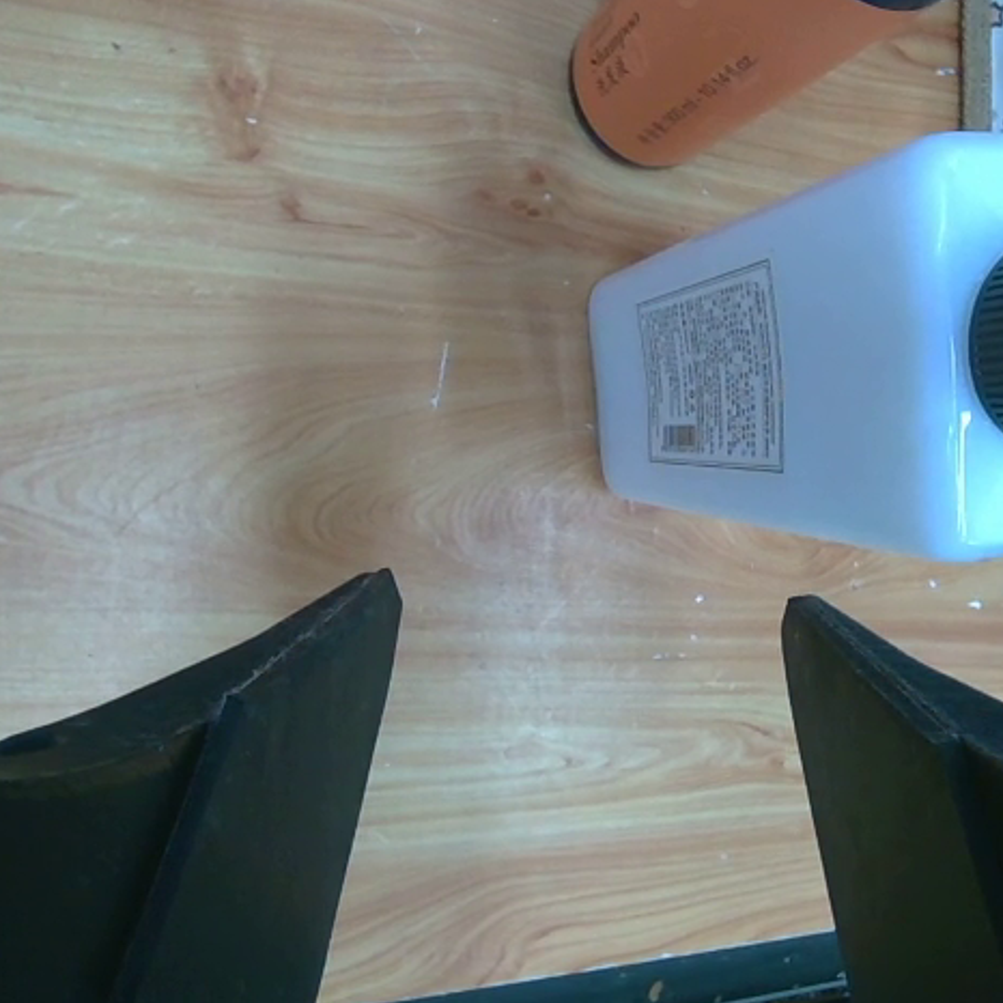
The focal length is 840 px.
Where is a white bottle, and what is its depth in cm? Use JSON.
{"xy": [801, 379], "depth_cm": 17.5}
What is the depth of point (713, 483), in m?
0.22
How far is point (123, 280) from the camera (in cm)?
23.7
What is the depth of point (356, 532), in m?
0.27
